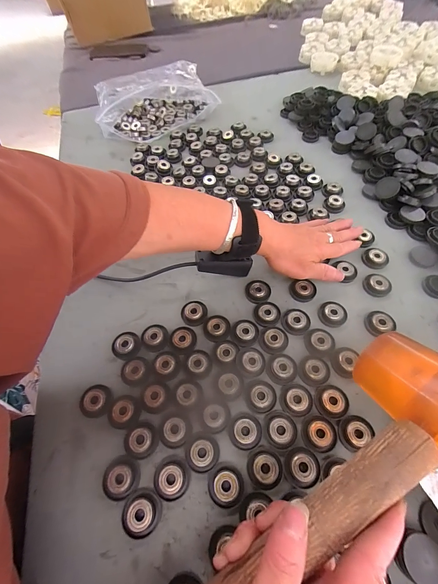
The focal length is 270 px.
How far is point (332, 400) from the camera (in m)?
0.27
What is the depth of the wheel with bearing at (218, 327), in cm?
32.0
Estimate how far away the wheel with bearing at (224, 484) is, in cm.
23.9
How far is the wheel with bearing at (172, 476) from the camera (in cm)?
24.4
